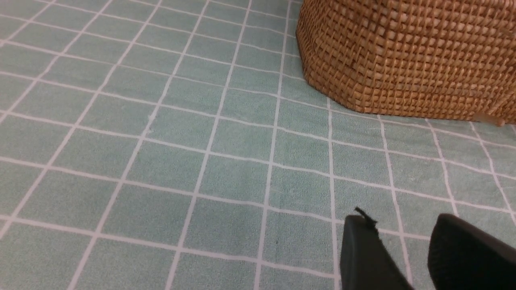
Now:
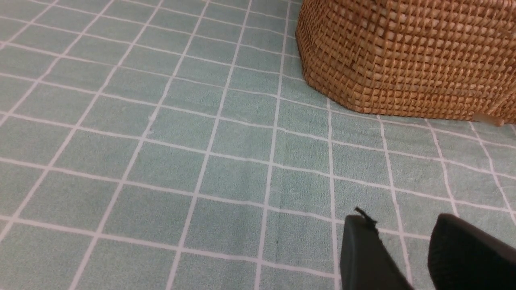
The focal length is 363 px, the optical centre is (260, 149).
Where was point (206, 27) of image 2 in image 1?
[206, 26]
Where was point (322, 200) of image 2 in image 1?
[322, 200]
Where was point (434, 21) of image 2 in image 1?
[435, 21]
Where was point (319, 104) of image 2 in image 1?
[319, 104]
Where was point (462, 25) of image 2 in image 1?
[464, 25]
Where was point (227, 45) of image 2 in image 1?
[227, 44]
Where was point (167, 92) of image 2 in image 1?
[167, 91]
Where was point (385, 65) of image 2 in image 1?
[386, 64]
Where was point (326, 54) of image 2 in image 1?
[327, 53]
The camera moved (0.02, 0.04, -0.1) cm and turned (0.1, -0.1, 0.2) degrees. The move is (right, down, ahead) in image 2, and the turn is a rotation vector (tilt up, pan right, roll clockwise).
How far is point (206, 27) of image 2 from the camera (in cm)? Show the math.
Match in image 1: (206, 26)
Lens distortion: small
Corrected for the turn = (206, 26) rotated by (-0.1, 0.1, -0.2) degrees = (206, 27)
Shift in x = 206 - 206 = 0 px, too small to triangulate
Depth: about 38.7 cm
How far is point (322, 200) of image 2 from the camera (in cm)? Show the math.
Match in image 1: (322, 200)
Lens distortion: small
Corrected for the turn = (322, 200) rotated by (-0.1, 0.1, -0.2) degrees = (323, 200)
Shift in x = 323 - 322 = 1 px, too small to triangulate
Depth: about 25.1 cm
